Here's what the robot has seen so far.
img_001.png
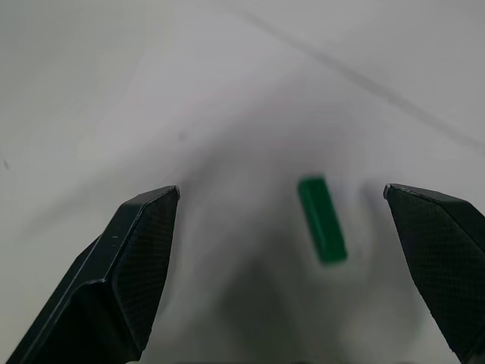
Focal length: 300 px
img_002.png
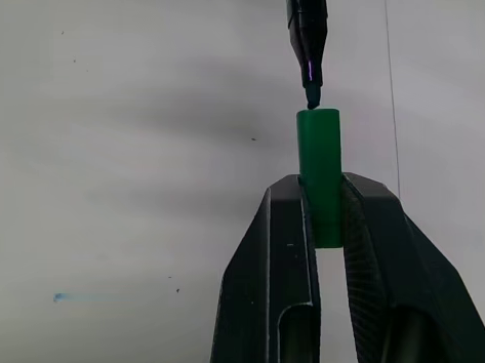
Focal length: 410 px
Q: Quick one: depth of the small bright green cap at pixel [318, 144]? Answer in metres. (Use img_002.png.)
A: 0.096 m.
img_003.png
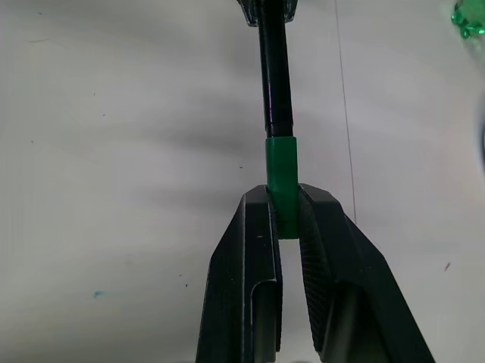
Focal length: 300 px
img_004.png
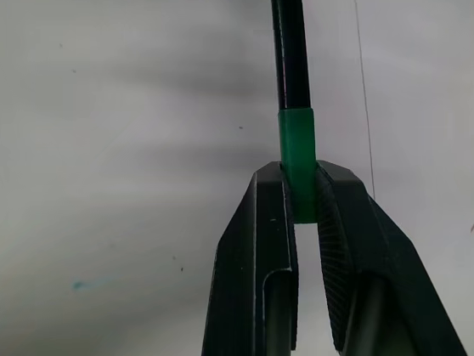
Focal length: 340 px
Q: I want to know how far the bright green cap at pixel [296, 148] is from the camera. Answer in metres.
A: 0.093 m.
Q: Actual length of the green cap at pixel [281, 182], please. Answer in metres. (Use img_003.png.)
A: 0.032 m.
